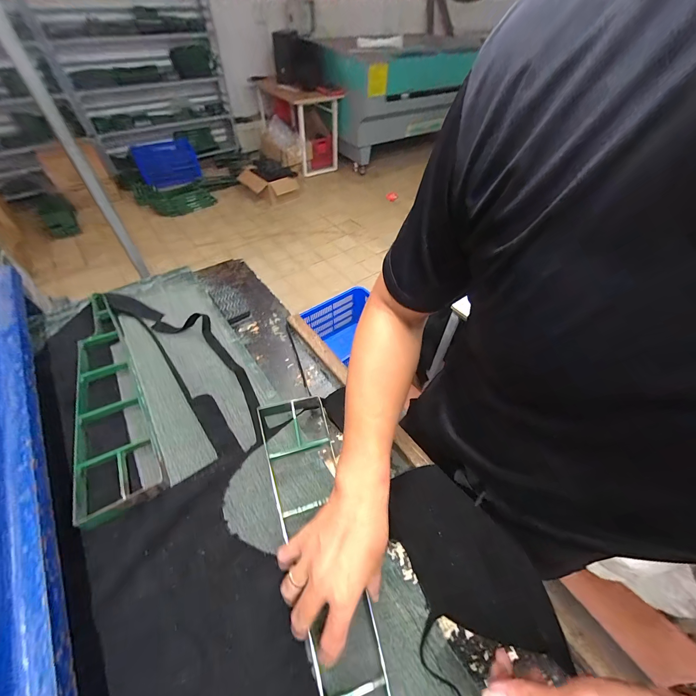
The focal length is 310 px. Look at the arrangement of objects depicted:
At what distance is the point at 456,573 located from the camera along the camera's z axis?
408 mm

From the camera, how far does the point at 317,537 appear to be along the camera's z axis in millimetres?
316

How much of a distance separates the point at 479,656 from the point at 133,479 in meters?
0.495

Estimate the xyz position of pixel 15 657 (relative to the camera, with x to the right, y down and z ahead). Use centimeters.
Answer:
(-26.9, 25.1, 24.8)

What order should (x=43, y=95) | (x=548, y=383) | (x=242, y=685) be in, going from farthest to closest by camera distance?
1. (x=43, y=95)
2. (x=242, y=685)
3. (x=548, y=383)

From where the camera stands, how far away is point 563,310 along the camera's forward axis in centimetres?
18.8

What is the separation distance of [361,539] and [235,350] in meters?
0.427

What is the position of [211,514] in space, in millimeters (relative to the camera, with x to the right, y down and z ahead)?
(-187, 228, 419)

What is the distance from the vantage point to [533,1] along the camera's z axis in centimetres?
17.1

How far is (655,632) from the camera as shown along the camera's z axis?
3.829 ft

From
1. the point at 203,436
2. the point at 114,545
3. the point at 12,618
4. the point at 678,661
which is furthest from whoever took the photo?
the point at 678,661

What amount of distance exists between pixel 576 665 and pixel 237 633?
1.267 ft

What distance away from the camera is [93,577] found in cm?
37.0

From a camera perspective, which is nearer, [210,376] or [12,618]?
[12,618]

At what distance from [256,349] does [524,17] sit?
0.584 m

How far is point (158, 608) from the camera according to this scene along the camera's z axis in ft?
1.153

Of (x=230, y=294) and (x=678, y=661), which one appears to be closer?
(x=230, y=294)

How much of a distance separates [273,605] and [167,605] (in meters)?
0.122

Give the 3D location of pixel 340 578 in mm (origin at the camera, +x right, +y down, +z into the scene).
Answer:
(-7, 221, 293)

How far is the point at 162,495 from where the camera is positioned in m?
0.430

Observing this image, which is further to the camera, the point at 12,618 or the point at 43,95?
the point at 43,95

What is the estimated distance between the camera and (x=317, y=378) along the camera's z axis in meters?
0.597

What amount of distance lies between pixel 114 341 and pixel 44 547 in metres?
0.390
